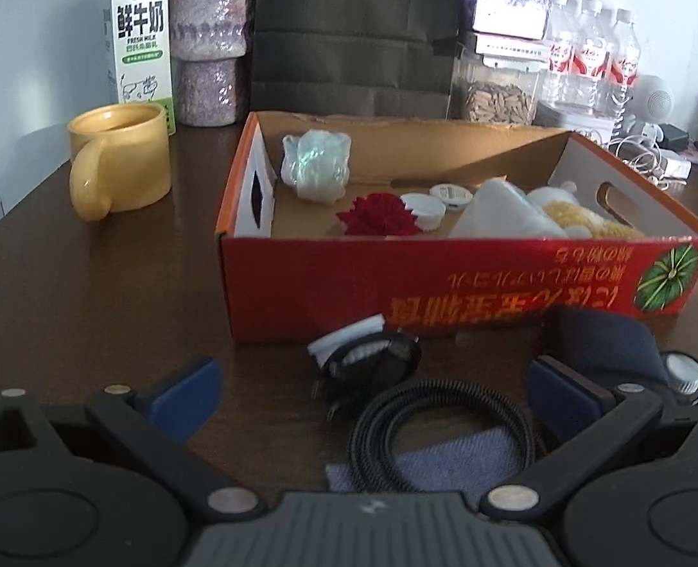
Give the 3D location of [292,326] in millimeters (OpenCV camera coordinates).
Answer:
(-31, 24, 263)

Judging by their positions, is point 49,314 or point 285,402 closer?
point 285,402

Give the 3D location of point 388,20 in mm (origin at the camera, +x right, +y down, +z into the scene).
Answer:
(45, -320, 523)

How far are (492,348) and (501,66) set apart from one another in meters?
0.410

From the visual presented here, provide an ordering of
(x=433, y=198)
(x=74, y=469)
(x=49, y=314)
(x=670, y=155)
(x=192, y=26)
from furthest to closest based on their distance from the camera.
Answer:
(x=670, y=155) > (x=192, y=26) > (x=433, y=198) > (x=49, y=314) > (x=74, y=469)

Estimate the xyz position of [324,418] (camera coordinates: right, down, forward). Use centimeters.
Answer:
(-1.2, 6.7, 23.1)

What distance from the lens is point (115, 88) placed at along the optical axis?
0.497 meters

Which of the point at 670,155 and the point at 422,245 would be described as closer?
the point at 422,245

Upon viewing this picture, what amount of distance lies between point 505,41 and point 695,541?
0.566 metres

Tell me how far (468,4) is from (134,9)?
1.313 ft

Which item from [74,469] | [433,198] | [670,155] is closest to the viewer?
[74,469]

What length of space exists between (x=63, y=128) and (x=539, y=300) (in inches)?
31.02

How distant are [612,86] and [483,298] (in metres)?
0.571

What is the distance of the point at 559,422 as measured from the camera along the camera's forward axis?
11.3 centimetres

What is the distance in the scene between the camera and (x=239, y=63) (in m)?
0.570

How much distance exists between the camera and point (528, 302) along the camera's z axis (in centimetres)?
27.2

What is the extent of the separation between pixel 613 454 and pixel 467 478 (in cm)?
14.3

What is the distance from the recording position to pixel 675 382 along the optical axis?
0.786 ft

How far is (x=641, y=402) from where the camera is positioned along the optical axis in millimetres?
84

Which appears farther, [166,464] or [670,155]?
[670,155]

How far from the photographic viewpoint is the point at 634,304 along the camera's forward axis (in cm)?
28.9

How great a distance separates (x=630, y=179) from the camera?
1.182 ft

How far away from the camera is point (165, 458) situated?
0.235 ft
